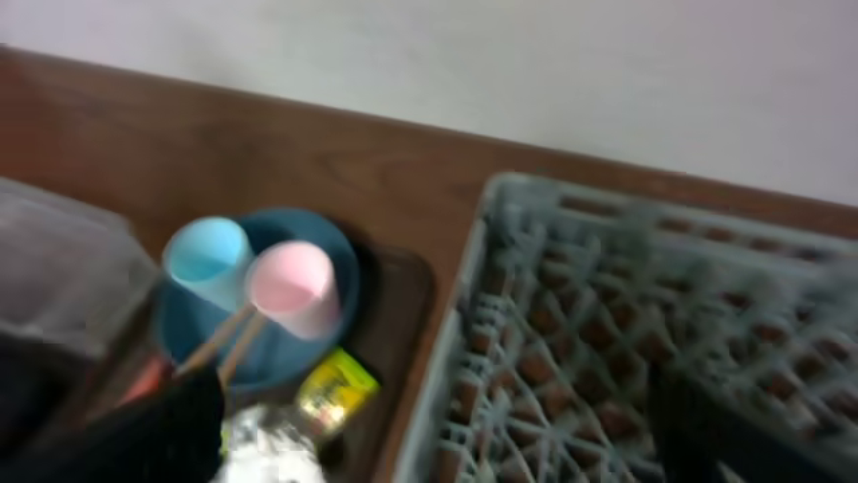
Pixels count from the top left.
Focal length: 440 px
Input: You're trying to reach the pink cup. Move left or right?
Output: Left
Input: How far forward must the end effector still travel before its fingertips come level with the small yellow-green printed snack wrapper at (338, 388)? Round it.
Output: ~10 inches
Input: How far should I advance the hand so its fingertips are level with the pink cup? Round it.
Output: ~11 inches
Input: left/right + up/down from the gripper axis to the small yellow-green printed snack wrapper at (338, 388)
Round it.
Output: Left by 3 inches / down by 9 inches
